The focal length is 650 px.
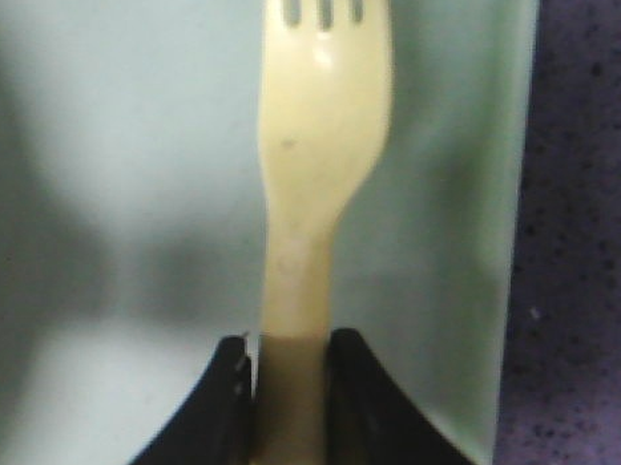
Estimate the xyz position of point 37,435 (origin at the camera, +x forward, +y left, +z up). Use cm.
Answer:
(14.5, 6.0, -4.5)

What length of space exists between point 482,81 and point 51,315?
0.336 ft

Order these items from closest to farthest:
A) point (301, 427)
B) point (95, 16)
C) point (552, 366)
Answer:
point (301, 427) → point (95, 16) → point (552, 366)

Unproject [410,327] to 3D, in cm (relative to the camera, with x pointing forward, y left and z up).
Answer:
(14.4, -2.2, -2.1)

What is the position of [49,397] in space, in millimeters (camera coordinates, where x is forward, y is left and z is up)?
(144, 57, -36)

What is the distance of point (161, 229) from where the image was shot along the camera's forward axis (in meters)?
0.138

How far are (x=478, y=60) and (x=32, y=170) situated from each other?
9.4 cm

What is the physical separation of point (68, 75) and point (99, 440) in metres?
0.079

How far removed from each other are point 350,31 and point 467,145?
3.9 cm

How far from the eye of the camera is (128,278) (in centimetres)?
13.9

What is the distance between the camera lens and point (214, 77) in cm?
13.2

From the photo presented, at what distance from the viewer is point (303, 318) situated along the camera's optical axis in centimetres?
10.8

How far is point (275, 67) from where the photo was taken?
0.111 m

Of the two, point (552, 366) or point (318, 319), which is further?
point (552, 366)

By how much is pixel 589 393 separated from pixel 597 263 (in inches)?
1.17

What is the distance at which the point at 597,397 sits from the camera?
0.151 meters

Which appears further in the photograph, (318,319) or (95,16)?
(95,16)

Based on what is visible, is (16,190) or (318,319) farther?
(16,190)

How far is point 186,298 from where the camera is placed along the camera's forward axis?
5.54 inches

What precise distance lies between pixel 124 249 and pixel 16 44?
4.7 centimetres

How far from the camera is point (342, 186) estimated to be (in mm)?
112

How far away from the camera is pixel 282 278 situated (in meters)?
0.110

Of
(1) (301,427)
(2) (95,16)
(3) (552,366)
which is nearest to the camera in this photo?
(1) (301,427)
